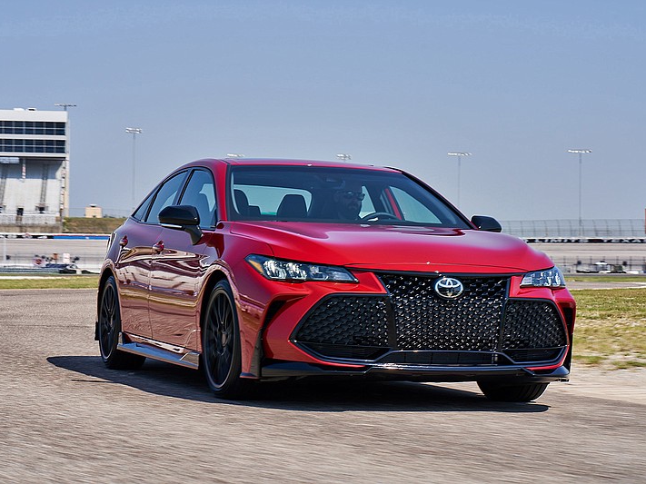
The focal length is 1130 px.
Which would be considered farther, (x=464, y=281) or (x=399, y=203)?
(x=399, y=203)

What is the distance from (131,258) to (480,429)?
3.97 m

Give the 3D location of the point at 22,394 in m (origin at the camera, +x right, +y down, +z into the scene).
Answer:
(-1.90, 0.97, 7.14)

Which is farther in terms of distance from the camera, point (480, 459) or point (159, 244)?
point (159, 244)

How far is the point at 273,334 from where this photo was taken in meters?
6.53

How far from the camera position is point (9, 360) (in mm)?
9609

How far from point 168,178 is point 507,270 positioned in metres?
3.56

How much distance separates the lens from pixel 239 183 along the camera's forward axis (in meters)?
7.99

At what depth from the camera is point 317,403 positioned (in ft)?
22.7

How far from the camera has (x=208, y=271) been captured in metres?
7.27

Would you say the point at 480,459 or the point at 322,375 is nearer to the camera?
the point at 480,459

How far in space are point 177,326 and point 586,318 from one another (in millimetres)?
10812

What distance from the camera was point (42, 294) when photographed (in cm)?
2737

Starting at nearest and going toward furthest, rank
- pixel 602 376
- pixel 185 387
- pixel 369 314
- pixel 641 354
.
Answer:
pixel 369 314
pixel 185 387
pixel 602 376
pixel 641 354

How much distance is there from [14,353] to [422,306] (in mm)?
5180

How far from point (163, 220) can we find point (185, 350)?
90cm

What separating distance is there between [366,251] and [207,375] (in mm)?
1459

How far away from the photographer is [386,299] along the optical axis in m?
6.48

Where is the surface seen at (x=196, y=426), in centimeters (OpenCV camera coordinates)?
(-65, 94, 577)

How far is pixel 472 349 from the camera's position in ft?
21.8

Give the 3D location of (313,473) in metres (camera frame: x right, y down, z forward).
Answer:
(-0.04, 0.91, 4.45)

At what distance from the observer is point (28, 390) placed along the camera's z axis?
24.3 ft

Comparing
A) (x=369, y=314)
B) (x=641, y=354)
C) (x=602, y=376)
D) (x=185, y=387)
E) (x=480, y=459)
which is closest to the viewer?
(x=480, y=459)
